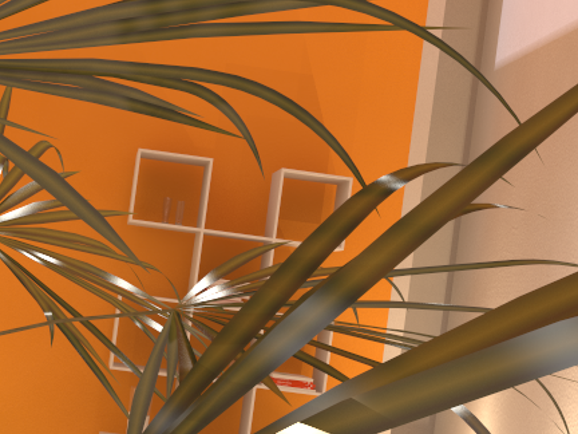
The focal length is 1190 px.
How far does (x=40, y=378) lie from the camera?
663 centimetres

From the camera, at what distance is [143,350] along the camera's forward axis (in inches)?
265

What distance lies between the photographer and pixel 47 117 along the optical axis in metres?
6.70

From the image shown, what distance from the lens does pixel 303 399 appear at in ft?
22.5

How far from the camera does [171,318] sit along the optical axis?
173 cm

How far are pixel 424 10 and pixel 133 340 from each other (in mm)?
2561

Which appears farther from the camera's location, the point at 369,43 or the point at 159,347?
the point at 369,43

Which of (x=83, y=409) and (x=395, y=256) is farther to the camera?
(x=83, y=409)

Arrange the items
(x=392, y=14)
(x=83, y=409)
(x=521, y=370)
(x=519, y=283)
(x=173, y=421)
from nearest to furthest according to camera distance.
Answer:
(x=521, y=370)
(x=173, y=421)
(x=392, y=14)
(x=519, y=283)
(x=83, y=409)

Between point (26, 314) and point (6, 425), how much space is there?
642 millimetres

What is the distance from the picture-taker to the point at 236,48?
22.6 ft

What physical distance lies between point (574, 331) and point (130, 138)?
20.4 ft

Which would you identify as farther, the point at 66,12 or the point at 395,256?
the point at 66,12

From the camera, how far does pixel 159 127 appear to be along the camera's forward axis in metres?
6.81

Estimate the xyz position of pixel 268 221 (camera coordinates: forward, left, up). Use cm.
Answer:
(674, 12, -3)

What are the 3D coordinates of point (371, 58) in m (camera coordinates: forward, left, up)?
(7.03, -0.47, 0.92)

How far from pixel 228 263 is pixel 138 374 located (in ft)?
1.75

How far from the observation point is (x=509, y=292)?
20.9ft

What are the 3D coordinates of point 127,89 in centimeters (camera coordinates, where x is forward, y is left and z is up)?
(146, 20, 16)

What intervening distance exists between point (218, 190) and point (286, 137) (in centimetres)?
50

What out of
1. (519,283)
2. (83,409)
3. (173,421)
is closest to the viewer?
(173,421)

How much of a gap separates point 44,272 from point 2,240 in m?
4.50

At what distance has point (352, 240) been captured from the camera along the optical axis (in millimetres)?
6958
